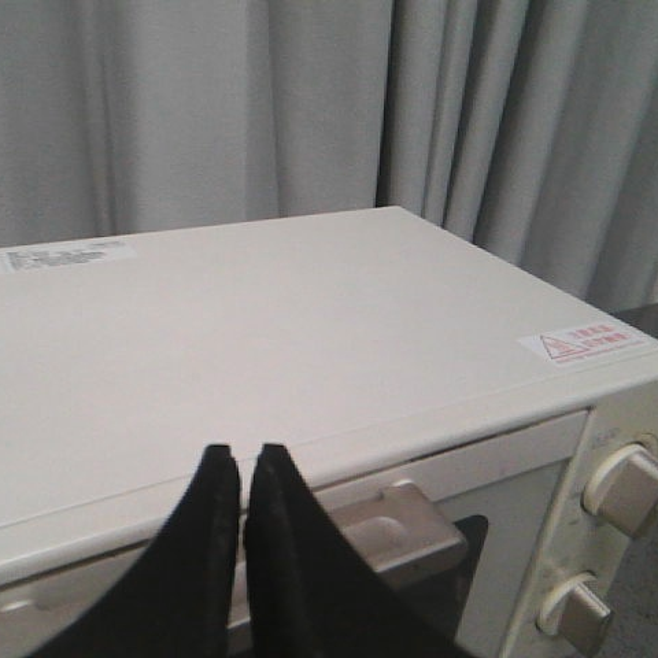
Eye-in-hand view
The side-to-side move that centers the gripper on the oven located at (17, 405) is 7.2 cm to the left.
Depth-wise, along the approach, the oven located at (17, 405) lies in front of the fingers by 9.5 cm.
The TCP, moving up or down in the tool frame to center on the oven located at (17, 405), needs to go 3.5 cm down.
